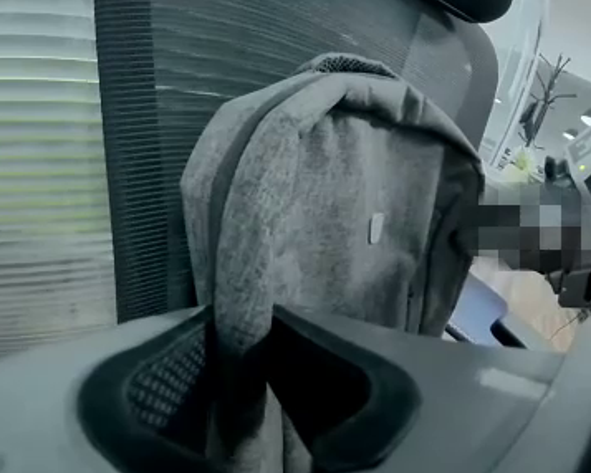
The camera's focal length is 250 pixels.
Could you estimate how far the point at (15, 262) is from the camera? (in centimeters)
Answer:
Maybe 21.0 cm.
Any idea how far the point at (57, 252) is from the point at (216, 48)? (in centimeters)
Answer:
Estimated: 33.7 cm.
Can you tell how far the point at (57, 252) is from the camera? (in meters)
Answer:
It's 0.247 m away.
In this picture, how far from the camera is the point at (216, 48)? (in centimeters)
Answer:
Looks like 19.9 cm.
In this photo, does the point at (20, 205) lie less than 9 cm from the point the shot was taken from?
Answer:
no
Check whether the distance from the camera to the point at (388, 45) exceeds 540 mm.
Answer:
no
